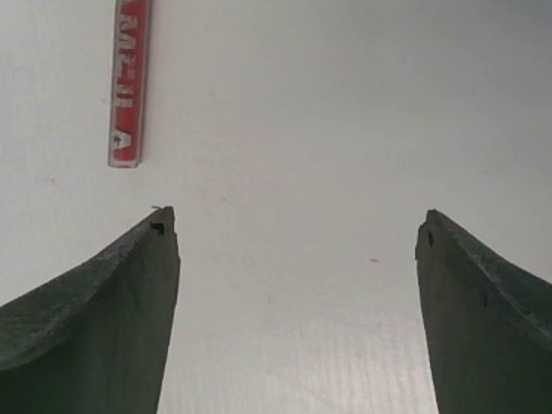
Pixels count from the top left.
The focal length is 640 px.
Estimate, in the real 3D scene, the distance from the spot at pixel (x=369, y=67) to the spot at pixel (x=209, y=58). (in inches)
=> 2.7 inches
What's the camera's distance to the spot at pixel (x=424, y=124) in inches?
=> 8.3 inches
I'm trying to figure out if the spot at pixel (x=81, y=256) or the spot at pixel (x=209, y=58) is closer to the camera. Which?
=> the spot at pixel (x=209, y=58)
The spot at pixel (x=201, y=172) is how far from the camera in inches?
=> 10.3 inches
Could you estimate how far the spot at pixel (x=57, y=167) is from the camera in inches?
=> 12.0 inches
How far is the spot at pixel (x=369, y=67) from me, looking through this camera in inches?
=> 8.6 inches
